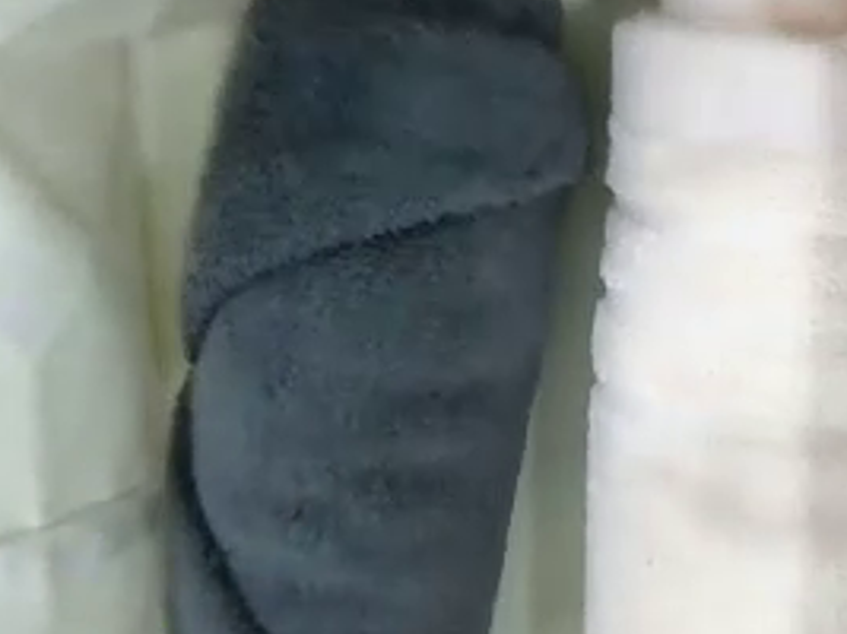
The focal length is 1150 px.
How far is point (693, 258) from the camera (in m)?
0.209
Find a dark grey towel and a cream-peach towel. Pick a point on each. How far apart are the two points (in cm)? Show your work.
Dark grey towel: pixel (372, 353), depth ≈ 21.9 cm
Cream-peach towel: pixel (778, 410), depth ≈ 20.9 cm
Offset in the image plane ≈ 7.7 cm
Depth offset = 21.9 - 20.9 = 1.0 cm
Total distance = √(offset in the image plane² + depth offset²) = √(7.7² + 1.0²) = 7.8 cm
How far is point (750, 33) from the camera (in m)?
0.200
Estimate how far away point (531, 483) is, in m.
0.290
